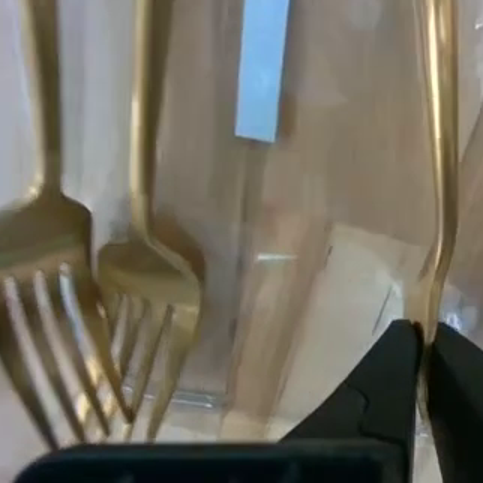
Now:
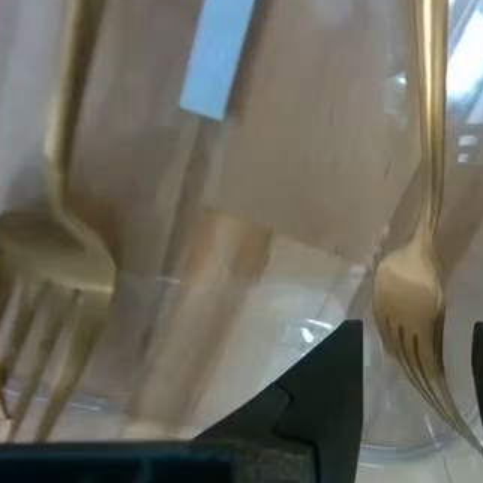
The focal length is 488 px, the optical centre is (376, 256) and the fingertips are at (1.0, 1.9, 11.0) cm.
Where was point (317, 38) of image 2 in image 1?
[351, 44]
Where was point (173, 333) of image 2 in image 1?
[254, 327]
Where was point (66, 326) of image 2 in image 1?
[164, 338]
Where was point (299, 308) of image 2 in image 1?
[366, 291]
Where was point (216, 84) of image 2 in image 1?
[264, 110]
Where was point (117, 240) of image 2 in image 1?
[196, 253]
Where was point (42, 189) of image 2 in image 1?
[133, 223]
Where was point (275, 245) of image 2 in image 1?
[335, 235]
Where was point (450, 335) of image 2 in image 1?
out of view
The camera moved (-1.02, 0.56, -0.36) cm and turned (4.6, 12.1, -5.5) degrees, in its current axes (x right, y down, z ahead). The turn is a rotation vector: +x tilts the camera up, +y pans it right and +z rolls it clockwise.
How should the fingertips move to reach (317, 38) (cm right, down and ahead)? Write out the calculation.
In image 1: (351, 44)
Lens distortion: small
With the camera's turn undone = (351, 44) rotated by (-4.6, -12.1, 5.5) degrees = (266, 77)
Parallax in x = 266 - 317 = -51 px
Pixels from centre = 266 - 376 = -110 px
Depth = (focal length * move right - pixels from centre * move ahead) / parallax = (488 * (-1.02) - (-110) * (-0.36)) / (-51) = (-497.76 - 39.6) / (-51) = -537.36 / (-51) = 10.5 cm
Right of the camera = (x - centre x) * depth / focal length = (317 - 376) * 10.5 / 488 = -1.3 cm
Down from the camera = (y - centre y) * depth / focal length = (38 - 256) * 10.5 / 488 = -4.7 cm
From the fingertips = (right, down, depth) - fingertips = (-1.3, -4.7, 10.5) - (1.0, 1.9, 11.0) = (-2.3, -6.6, -0.5) cm
Between the fingers? no
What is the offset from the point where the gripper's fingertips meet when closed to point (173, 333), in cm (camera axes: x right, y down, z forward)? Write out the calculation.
In image 1: (254, 327)
Lens distortion: small
With the camera's turn undone = (254, 327) rotated by (-4.6, -12.1, 5.5) degrees = (125, 357)
Parallax in x = 125 - 173 = -48 px
Pixels from centre = 125 - 376 = -251 px
Depth = (focal length * move right - pixels from centre * move ahead) / parallax = (488 * (-1.02) - (-251) * (-0.36)) / (-48) = (-497.76 - 90.36) / (-48) = -588.12 / (-48) = 12.3 cm
Right of the camera = (x - centre x) * depth / focal length = (173 - 376) * 12.3 / 488 = -5.1 cm
Down from the camera = (y - centre y) * depth / focal length = (333 - 256) * 12.3 / 488 = 1.9 cm
From the fingertips = (right, down, depth) - fingertips = (-5.1, 1.9, 12.3) - (1.0, 1.9, 11.0) = (-6.1, 0.0, 1.3) cm
Between the fingers? no
